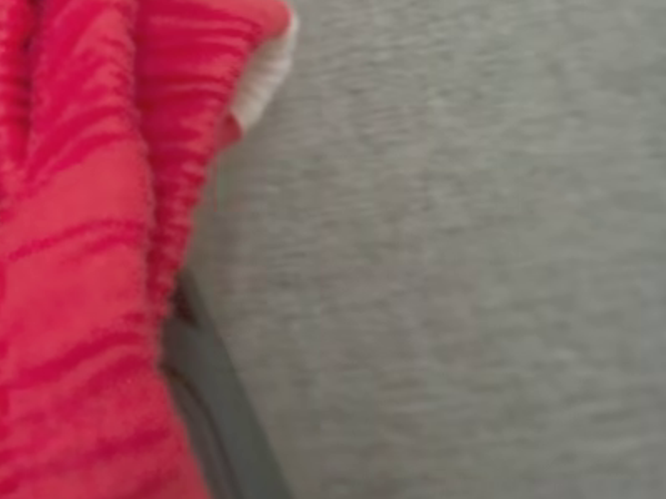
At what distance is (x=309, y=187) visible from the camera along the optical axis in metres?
0.11

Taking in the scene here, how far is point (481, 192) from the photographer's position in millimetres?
108

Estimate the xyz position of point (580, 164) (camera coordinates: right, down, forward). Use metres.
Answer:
(0.029, -0.011, 0.109)

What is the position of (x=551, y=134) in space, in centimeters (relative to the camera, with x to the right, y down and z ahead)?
(2.6, -1.5, 11.1)

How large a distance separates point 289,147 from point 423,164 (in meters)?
0.02

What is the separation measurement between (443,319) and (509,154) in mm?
23

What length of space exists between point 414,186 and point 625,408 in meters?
0.03

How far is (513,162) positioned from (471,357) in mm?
26

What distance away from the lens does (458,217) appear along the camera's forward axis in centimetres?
10.7

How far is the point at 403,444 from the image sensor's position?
0.319ft

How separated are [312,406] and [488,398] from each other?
0.062ft

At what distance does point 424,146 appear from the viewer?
111mm

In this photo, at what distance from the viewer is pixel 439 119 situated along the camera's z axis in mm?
112

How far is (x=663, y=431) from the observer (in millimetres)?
97

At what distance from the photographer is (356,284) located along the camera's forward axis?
0.341 feet

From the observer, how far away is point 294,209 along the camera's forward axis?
4.24 inches

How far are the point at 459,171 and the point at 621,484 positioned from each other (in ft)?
0.13

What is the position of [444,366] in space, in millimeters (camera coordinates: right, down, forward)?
(12, 13, 100)
